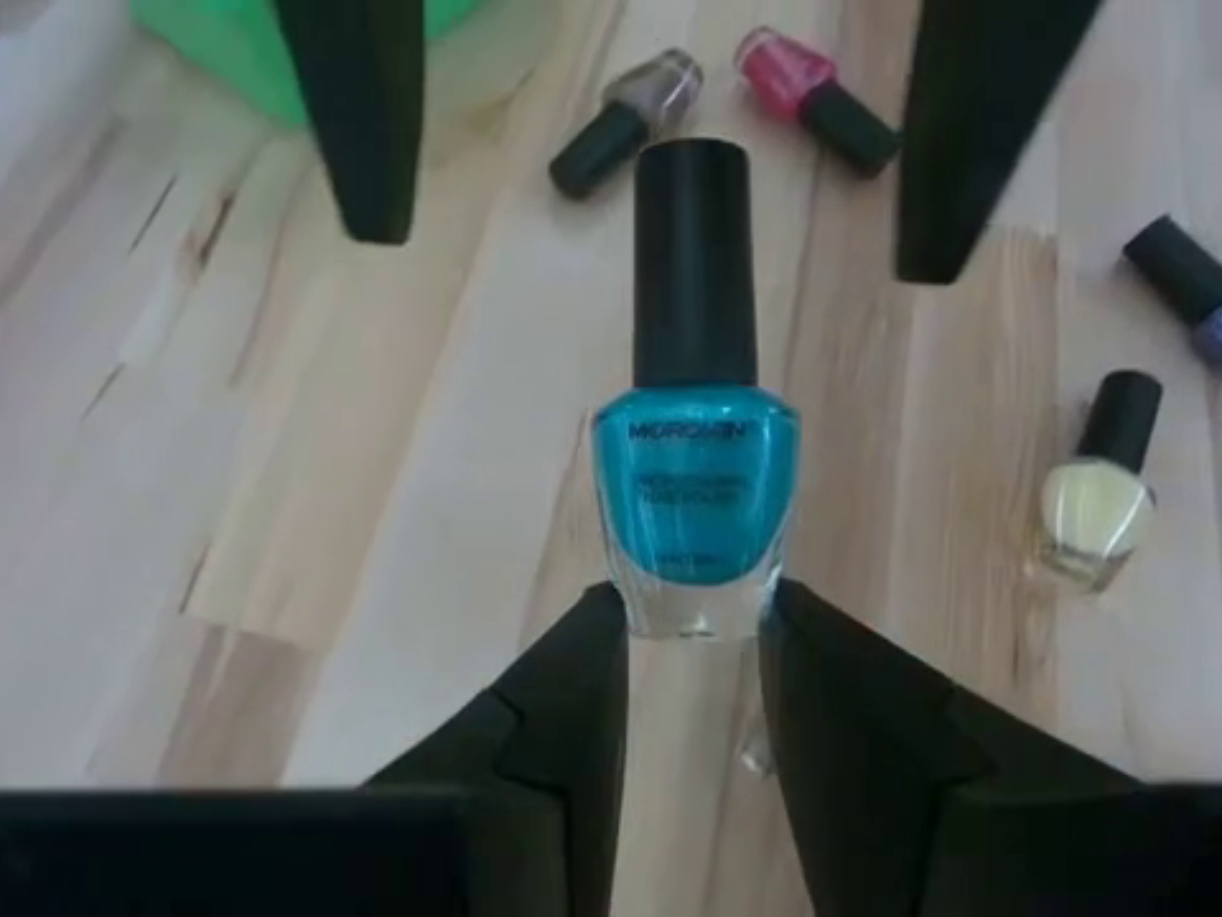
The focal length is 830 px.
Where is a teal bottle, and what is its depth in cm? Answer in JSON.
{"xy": [696, 436], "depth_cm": 10.3}
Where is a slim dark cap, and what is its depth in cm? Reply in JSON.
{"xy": [1123, 408], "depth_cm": 22.2}
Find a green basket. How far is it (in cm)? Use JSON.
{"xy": [215, 36], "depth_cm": 23.4}
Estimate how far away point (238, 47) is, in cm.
22.9
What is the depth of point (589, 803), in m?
0.069
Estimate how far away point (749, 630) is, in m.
0.107
